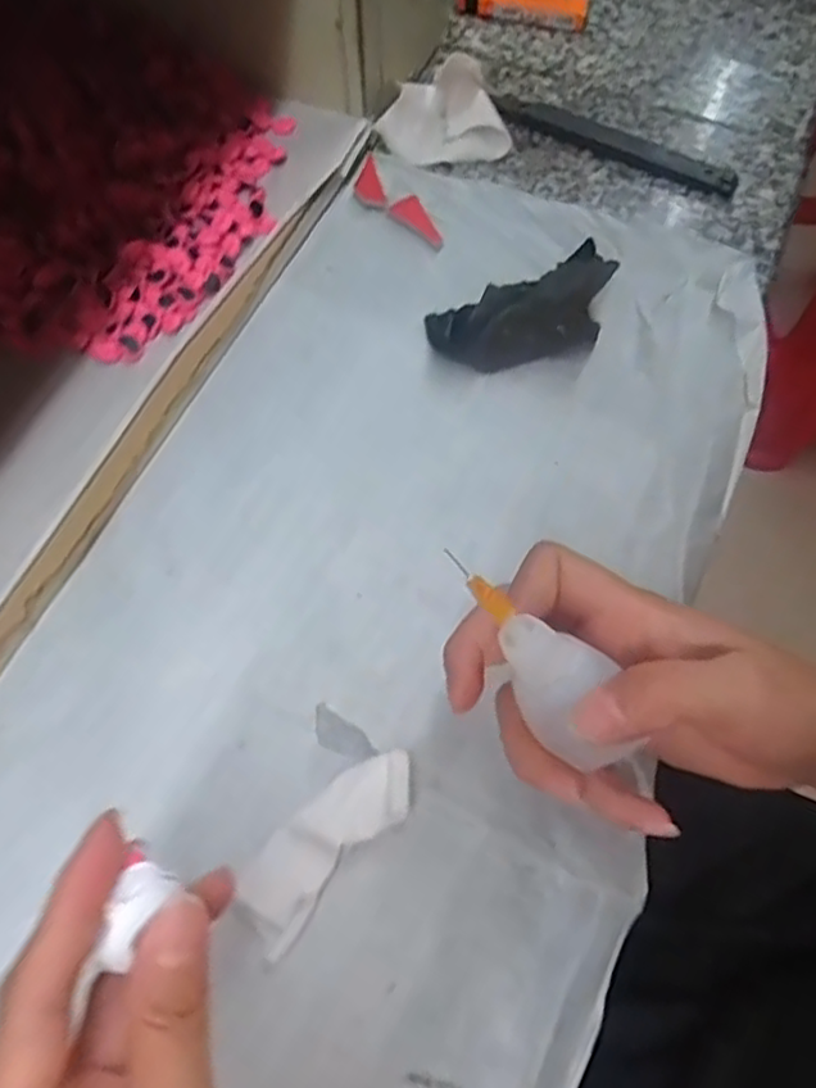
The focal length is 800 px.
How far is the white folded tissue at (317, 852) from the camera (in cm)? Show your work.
Edge pixels: (407, 753), (252, 925)
Physical span ≈ 7.9 cm
Span in the image = √((407 − 252)² + (925 − 753)²) = 232 px
Distance from the camera = focal length × physical span / span in the image = 800 × 7.9 / 232 = 27.2 cm
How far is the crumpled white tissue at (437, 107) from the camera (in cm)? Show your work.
Edge pixels: (385, 145), (491, 98)
Physical span ≈ 6.1 cm
Span in the image = √((491 − 385)² + (145 − 98)²) = 116 px
Distance from the camera = focal length × physical span / span in the image = 800 × 6.1 / 116 = 42.1 cm
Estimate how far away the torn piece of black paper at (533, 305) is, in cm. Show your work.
Edge pixels: (434, 351), (618, 263)
Physical span ≈ 9.4 cm
Span in the image = √((618 − 434)² + (351 − 263)²) = 204 px
Distance from the camera = focal length × physical span / span in the image = 800 × 9.4 / 204 = 36.9 cm
